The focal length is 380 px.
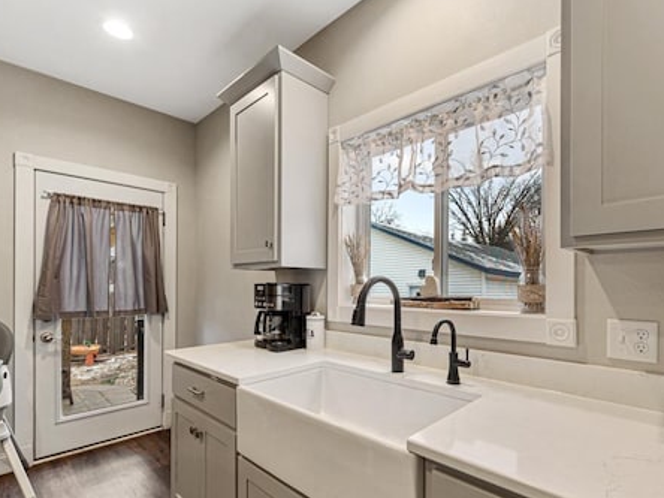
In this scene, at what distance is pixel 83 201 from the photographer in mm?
2977

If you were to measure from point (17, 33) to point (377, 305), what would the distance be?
8.59 feet

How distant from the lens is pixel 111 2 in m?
2.15

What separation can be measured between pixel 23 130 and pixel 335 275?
7.81 feet

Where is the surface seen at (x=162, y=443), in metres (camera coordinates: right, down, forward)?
(-1.29, 1.50, 2.99)

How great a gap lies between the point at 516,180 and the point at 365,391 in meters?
1.08

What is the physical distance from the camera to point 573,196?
0.91 meters

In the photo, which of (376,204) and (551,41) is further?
(376,204)

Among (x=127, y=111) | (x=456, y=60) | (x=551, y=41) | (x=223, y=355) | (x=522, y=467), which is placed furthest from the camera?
(x=127, y=111)

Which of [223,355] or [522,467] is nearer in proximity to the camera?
[522,467]

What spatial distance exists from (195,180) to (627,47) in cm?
335

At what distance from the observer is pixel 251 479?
4.61 feet

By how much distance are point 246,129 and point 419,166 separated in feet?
3.54

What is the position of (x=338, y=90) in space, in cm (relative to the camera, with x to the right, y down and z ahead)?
(5, -88, 218)

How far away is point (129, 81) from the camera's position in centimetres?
295

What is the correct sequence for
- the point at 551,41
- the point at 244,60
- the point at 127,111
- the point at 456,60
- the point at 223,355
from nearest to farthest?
the point at 551,41 < the point at 456,60 < the point at 223,355 < the point at 244,60 < the point at 127,111

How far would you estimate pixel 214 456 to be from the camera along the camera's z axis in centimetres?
163

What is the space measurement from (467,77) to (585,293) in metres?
0.96

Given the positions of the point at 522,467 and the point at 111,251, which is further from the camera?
the point at 111,251

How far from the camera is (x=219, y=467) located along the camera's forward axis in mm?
1602

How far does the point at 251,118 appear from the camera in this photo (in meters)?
2.23

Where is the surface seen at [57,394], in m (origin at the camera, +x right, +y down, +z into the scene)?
(-1.92, 1.03, 2.82)

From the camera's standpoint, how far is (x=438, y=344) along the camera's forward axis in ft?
5.10
